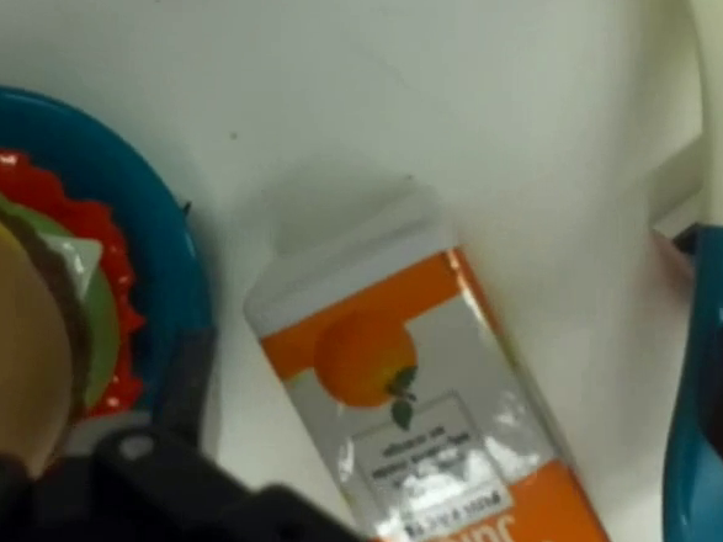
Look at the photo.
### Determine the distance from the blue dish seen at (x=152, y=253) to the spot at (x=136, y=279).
The blue dish seen at (x=152, y=253) and the spot at (x=136, y=279) sit about 0.7 cm from each other.

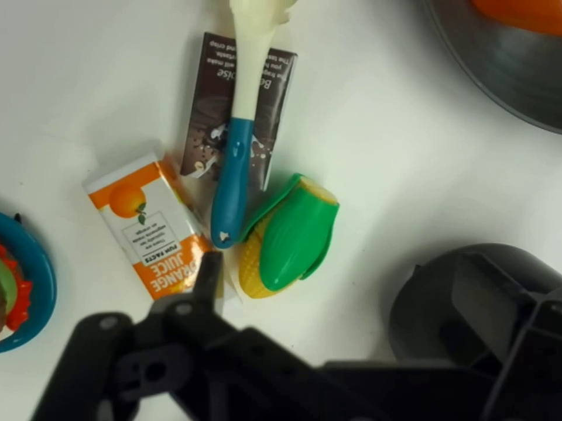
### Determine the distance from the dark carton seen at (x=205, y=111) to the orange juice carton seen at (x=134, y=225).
The dark carton seen at (x=205, y=111) and the orange juice carton seen at (x=134, y=225) sit about 6.7 cm from each other.

